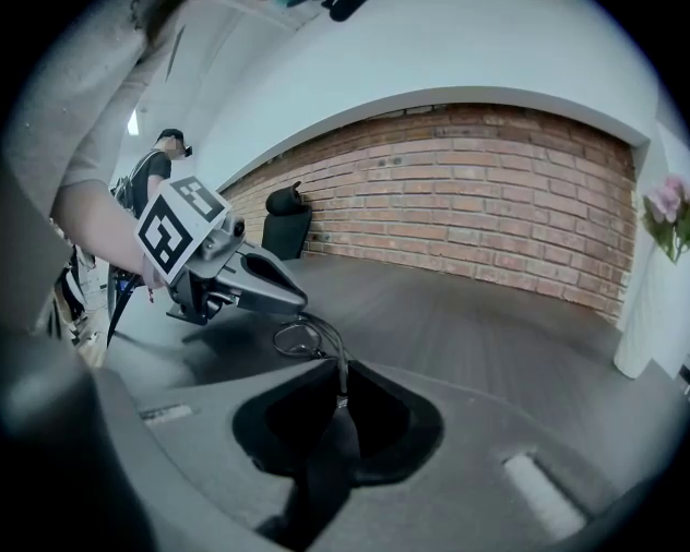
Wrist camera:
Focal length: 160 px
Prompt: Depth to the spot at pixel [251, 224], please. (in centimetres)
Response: 141.8 cm.

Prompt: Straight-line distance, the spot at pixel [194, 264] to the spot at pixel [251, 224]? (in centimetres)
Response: 158.1 cm.

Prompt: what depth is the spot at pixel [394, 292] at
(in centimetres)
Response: 36.0 cm.

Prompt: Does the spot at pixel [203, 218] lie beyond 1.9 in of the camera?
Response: Yes.

